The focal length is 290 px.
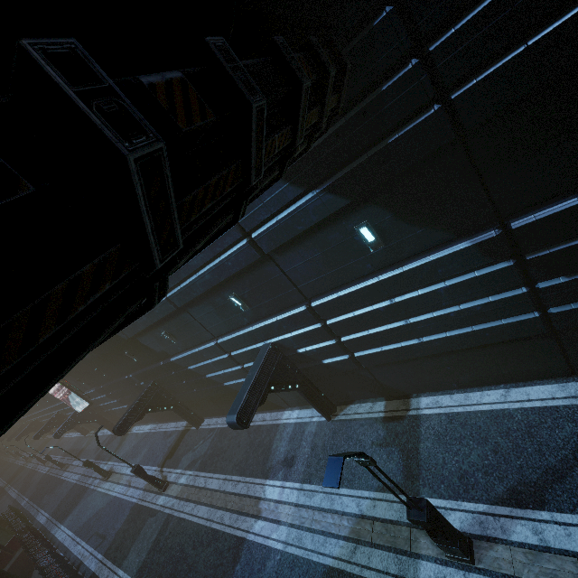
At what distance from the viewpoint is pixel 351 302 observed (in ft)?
31.4

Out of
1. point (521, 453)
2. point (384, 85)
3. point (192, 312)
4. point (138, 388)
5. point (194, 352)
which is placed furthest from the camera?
point (138, 388)

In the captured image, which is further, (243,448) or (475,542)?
(243,448)

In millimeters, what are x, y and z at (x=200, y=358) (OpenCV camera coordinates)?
(-4761, 3784, 15625)

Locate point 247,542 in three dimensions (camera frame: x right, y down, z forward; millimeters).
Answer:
(-1720, 10375, 11836)

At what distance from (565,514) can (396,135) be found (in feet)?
31.9

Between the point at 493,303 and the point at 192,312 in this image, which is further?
the point at 192,312

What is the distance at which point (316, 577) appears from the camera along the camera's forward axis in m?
9.30

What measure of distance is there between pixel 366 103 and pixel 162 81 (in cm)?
553

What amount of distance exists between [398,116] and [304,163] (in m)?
2.29

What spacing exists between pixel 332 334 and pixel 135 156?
10.2m

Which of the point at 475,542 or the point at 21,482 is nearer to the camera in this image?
the point at 475,542

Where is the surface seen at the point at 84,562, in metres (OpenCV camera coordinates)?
(-12.85, 17.16, 18.16)

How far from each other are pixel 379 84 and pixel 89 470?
38887 mm

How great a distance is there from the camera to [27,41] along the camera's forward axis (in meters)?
1.12

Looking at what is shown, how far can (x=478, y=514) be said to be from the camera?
7918mm

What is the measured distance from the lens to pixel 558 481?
7.39 m

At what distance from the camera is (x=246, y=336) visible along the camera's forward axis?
506 inches

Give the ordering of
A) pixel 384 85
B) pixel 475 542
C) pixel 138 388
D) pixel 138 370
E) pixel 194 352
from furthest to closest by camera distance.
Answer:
pixel 138 388, pixel 138 370, pixel 194 352, pixel 475 542, pixel 384 85

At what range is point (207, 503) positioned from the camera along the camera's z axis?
14953 mm

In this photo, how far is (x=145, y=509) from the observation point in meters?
18.0

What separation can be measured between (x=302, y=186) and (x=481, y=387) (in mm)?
9440

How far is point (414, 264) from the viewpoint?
800 cm
